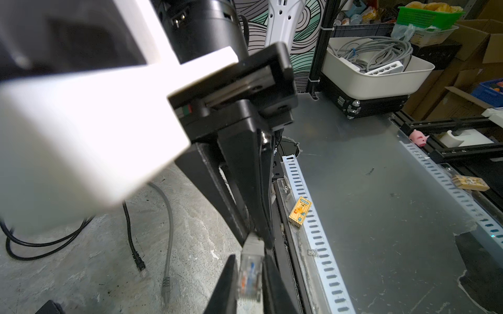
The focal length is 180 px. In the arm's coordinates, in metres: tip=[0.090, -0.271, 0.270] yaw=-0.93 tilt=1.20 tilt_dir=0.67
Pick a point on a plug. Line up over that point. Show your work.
Plug: pixel (250, 271)
Where the gripper would land: (246, 263)
Gap right in the picture ≈ 0.003 m
Gap up in the picture ≈ -0.005 m
Picture right, in the arm's axes = (cos(yaw), sin(yaw)) = (cos(-0.93), sin(-0.93)) = (0.598, -0.802)
Picture up, in the arm's axes = (-sin(yaw), cos(yaw)) = (0.802, 0.598)
Move = gap right × picture right + gap up × picture up = 0.003 × (0.598, -0.802) + (-0.005) × (0.802, 0.598) = (-0.002, -0.005) m
Target = tip + move = (0.090, -0.271) + (-0.002, -0.005) = (0.088, -0.276) m
Length of the move = √((-0.002)² + (-0.005)²) = 0.005 m
Lined up before the move (within 0.02 m)? 0.005 < 0.02, so yes
